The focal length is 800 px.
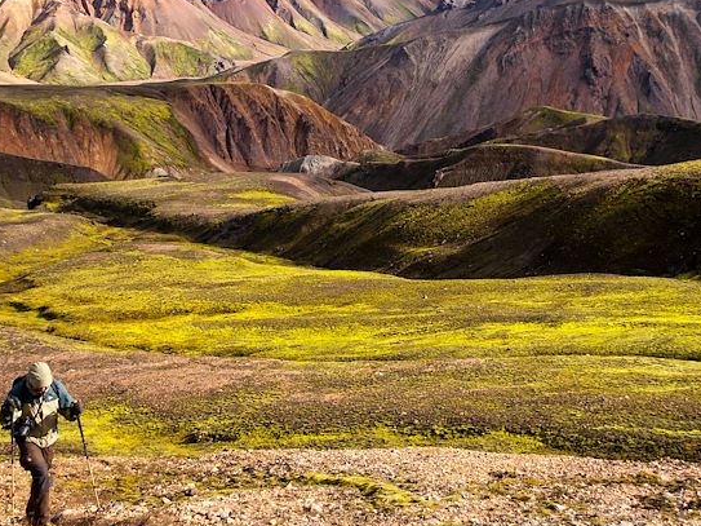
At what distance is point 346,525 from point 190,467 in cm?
867

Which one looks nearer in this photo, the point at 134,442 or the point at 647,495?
the point at 647,495

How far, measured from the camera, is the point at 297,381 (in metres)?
40.3

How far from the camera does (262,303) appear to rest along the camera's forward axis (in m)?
78.4

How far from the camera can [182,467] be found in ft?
90.0

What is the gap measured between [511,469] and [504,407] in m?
7.64

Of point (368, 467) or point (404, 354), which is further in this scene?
point (404, 354)

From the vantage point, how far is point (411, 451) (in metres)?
28.4

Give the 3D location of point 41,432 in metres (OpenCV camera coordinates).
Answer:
(-8.01, 4.40, 21.23)

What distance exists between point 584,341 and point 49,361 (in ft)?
104

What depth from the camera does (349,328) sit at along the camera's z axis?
60215 millimetres

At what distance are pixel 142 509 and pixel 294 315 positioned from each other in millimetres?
48029

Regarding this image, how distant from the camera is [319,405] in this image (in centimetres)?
3578

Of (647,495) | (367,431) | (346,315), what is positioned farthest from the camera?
(346,315)

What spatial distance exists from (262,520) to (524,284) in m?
56.9

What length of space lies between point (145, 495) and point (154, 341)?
130 feet

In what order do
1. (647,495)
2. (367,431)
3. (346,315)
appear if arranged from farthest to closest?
(346,315), (367,431), (647,495)

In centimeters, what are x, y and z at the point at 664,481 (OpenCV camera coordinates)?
(927, 645, 2348)

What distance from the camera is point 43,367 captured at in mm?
21350

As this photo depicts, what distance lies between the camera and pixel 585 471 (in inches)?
988

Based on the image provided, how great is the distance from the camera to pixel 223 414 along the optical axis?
35836 mm

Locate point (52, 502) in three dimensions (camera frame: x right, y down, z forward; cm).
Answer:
(-842, 675, 2308)

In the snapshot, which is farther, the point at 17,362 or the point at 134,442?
the point at 17,362
